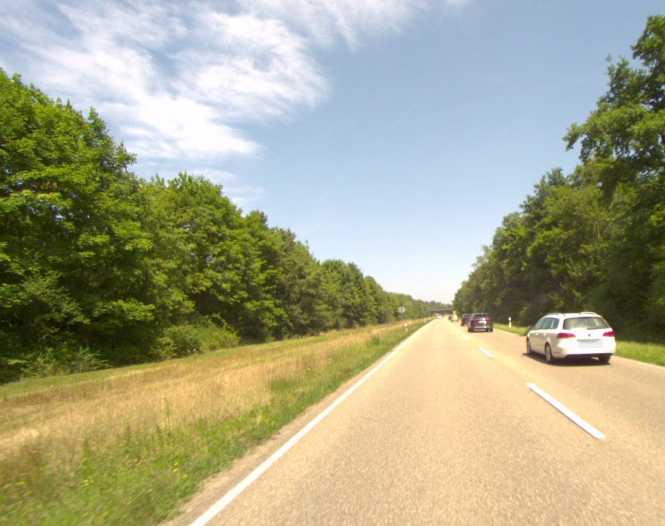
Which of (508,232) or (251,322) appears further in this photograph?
(508,232)

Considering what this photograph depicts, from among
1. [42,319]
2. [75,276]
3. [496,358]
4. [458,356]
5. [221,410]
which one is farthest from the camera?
[75,276]

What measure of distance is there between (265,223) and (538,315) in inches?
1180

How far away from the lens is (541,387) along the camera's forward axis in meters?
8.16

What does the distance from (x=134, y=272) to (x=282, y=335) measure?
23.9m

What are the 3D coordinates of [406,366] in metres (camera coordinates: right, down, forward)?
(2.50, 3.38, 13.52)

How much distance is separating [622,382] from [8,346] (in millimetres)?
23269

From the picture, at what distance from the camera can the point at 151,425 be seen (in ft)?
23.8

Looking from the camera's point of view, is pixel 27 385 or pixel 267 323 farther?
pixel 267 323

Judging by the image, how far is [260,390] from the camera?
364 inches

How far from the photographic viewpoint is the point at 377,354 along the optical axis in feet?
58.2

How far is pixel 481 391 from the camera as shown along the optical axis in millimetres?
8223

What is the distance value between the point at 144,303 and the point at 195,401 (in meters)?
22.9

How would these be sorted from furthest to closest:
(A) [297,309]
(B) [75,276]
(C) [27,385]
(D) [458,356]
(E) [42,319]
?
(A) [297,309] → (B) [75,276] → (E) [42,319] → (C) [27,385] → (D) [458,356]

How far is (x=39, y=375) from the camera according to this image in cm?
2066

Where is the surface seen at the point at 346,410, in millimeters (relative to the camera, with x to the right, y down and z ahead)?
(294, 2632, 7489)

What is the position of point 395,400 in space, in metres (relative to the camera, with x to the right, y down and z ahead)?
(1.26, 2.70, 8.04)

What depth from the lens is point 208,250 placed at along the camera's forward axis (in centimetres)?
3777

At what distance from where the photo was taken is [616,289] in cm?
1957

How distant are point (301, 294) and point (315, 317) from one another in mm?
3202

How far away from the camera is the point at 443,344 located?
69.6ft

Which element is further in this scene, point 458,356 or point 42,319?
point 42,319

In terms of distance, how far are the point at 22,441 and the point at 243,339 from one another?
103ft
